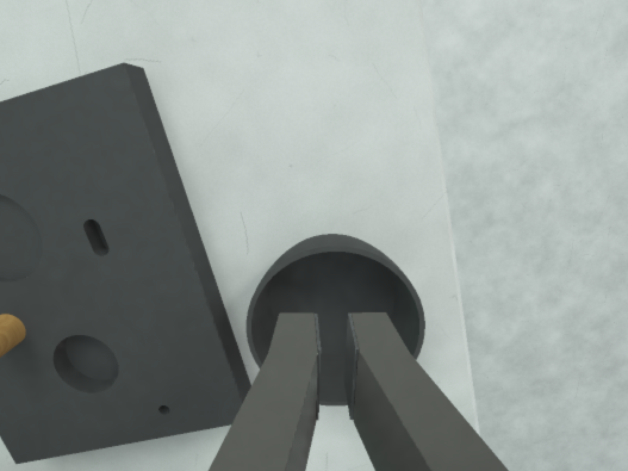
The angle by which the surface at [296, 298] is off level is 0 degrees.
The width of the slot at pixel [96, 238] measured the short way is 0.007 meters.
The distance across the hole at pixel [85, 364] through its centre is 0.030 meters.
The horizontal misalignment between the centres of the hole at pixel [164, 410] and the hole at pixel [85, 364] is 0.041 meters.
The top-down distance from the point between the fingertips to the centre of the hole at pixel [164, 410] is 0.103 meters.
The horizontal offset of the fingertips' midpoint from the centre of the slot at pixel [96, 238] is 0.093 meters.
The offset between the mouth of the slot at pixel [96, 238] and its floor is 0.009 meters.
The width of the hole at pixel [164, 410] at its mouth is 0.005 meters.
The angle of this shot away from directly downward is 15 degrees.
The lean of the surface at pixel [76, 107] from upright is 90 degrees.
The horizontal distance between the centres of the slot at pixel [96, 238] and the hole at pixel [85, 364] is 0.061 meters.
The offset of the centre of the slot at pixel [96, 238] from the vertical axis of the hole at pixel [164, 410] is 0.085 meters.
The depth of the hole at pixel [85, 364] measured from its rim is 0.011 meters.
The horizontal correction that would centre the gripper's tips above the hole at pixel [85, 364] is 0.118 meters.
